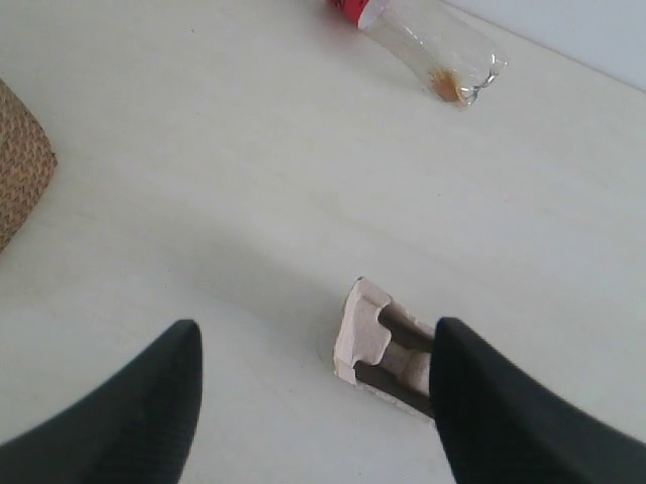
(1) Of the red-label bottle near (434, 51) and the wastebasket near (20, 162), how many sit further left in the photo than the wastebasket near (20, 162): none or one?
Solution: none
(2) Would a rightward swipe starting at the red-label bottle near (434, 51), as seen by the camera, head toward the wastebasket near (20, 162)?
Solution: no
